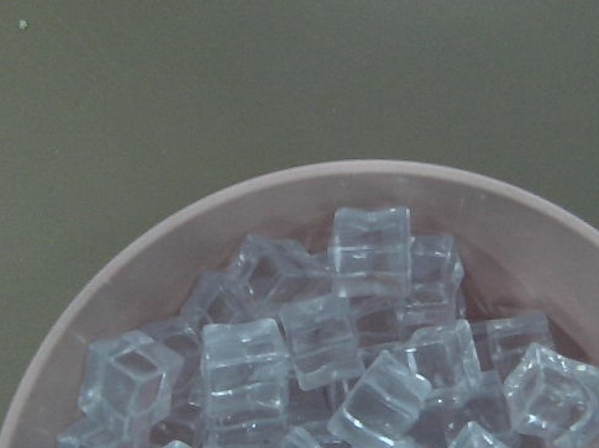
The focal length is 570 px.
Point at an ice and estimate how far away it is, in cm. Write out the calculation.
Pixel: (555, 393)
Edges: (541, 437), (572, 361)
Size in pixels = √((572 - 541)² + (437 - 361)²) = 82 px
Real size ≈ 2.5 cm
Depth = focal length × real size / size in pixels = 570 × 2.5 / 82 = 17.4 cm
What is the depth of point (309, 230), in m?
0.18
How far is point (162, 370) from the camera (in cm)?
17.3
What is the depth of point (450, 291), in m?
0.19
